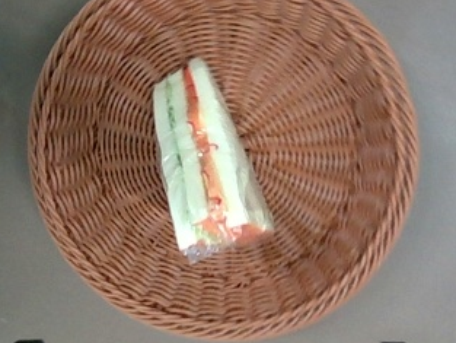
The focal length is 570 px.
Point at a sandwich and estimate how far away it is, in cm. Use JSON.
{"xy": [207, 170], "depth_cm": 37.4}
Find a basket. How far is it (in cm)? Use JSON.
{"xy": [351, 101], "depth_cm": 45.1}
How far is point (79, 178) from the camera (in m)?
0.462
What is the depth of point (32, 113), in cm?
42.7
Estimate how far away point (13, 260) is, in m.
0.510
